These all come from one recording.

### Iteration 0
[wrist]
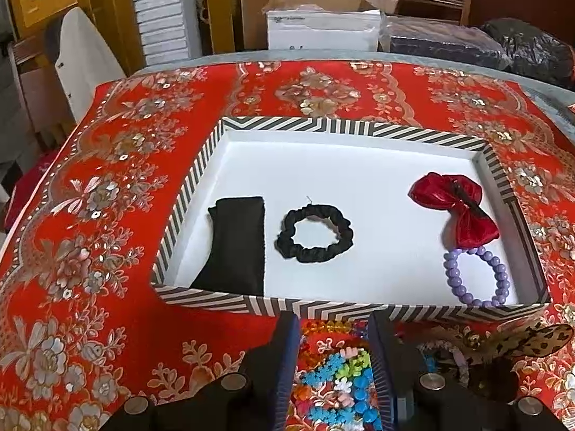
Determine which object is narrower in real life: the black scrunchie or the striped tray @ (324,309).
The black scrunchie

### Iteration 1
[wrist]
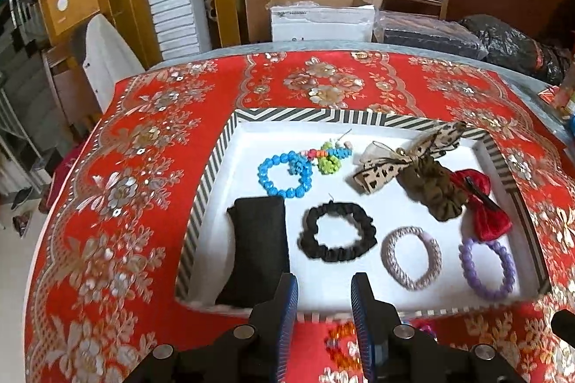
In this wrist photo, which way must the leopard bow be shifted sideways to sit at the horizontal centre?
Left
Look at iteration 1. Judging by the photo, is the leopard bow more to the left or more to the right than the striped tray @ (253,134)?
Right
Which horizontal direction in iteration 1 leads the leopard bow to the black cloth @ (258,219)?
Left
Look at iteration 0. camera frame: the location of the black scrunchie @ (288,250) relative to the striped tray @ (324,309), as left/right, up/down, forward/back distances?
Left by 3 centimetres, up by 4 centimetres, forward by 5 centimetres
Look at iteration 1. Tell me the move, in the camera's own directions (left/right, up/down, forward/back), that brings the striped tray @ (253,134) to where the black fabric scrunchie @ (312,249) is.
Right by 8 centimetres, down by 13 centimetres, back by 9 centimetres
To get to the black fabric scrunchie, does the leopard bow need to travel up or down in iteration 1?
Down
